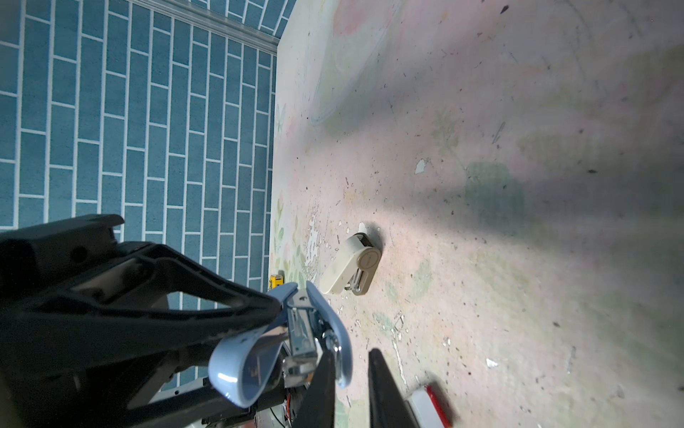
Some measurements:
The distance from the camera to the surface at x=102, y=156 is 55.1 centimetres.
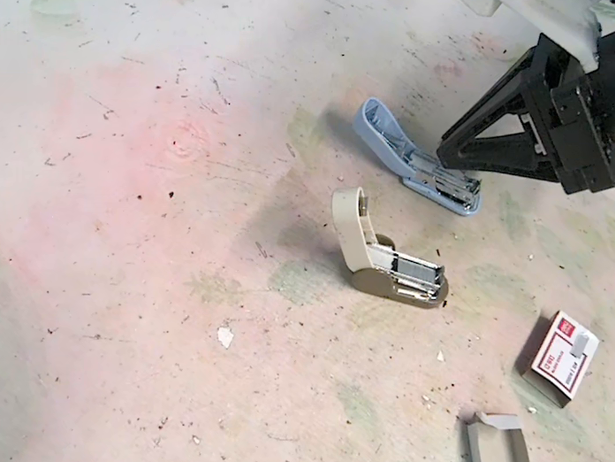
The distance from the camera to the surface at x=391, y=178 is 44.8 centimetres.
